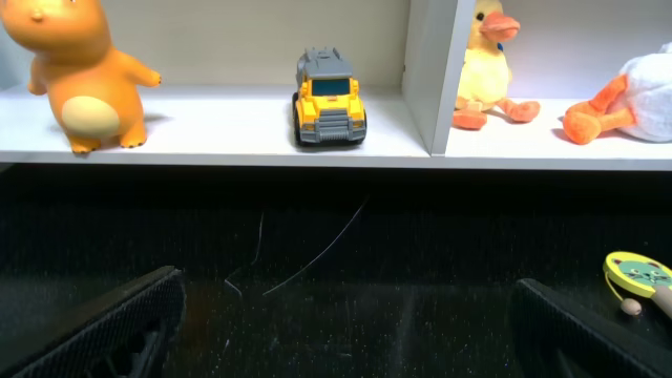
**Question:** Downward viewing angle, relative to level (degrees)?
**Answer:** About 35 degrees.

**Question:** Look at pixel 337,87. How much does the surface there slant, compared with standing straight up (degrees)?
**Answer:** About 2 degrees.

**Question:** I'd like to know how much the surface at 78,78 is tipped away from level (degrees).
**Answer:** About 79 degrees.

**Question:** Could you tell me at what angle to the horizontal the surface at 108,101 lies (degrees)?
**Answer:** About 80 degrees.

